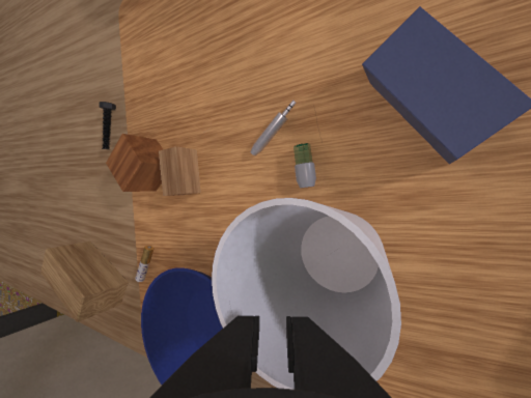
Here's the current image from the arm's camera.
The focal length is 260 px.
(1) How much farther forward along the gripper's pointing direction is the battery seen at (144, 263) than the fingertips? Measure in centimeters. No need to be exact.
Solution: 17
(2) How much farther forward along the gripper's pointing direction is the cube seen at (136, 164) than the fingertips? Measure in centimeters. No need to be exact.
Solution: 16
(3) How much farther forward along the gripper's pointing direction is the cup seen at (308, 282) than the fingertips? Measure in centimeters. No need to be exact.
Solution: 9
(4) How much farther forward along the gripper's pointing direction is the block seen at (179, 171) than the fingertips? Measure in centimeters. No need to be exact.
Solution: 15
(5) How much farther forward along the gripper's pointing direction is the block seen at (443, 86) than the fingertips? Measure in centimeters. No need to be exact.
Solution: 6
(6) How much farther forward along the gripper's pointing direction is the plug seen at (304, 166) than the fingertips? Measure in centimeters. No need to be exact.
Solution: 11
